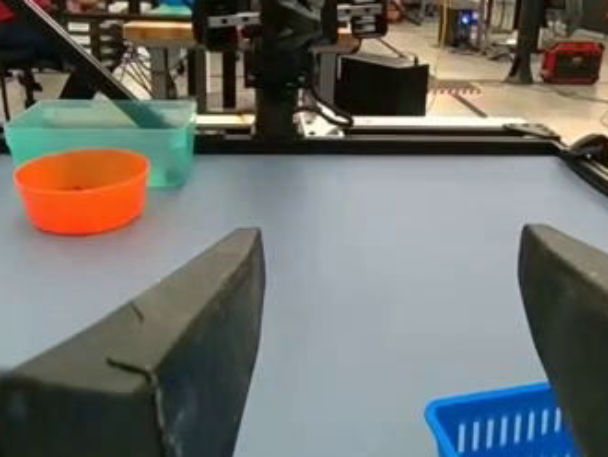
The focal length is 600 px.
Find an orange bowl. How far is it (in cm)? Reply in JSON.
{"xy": [81, 203], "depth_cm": 51.1}
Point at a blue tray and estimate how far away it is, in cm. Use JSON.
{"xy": [503, 437], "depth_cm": 27.2}
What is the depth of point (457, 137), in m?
0.808
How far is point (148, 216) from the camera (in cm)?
55.5
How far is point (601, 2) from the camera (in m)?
4.223
